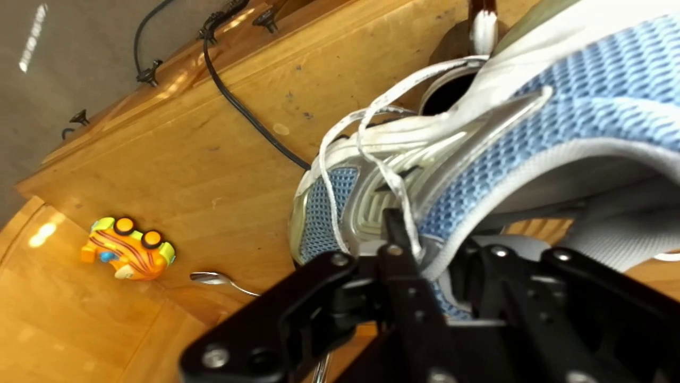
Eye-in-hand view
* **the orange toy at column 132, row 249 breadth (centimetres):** 7.6
